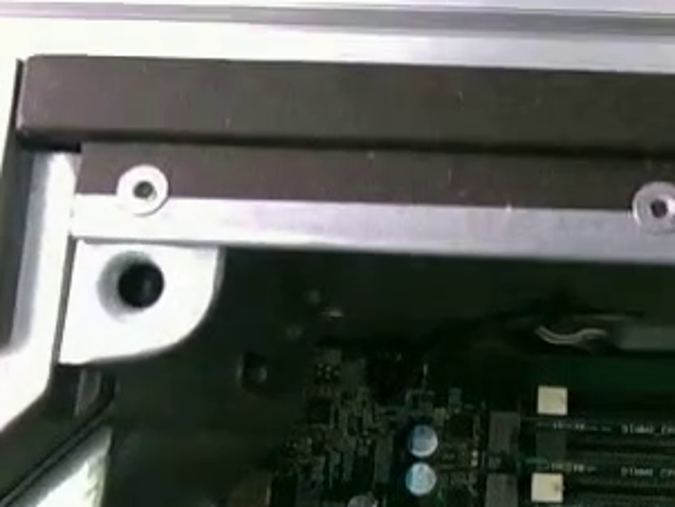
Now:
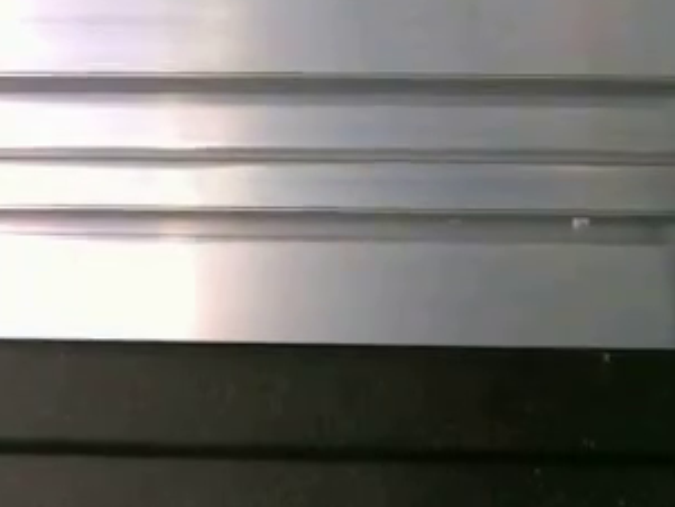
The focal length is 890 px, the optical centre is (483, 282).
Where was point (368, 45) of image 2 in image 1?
out of view
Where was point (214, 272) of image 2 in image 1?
hidden
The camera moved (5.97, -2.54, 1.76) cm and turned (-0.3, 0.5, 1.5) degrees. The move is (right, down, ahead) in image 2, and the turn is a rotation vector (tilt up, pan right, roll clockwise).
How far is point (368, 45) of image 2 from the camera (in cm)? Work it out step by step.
Same point in image 1: out of view, so can't triangulate
Estimated depth ≈ 26.1 cm
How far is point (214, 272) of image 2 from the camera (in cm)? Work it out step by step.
Same point in image 1: hidden, so can't triangulate
Estimated depth ≈ 25.3 cm
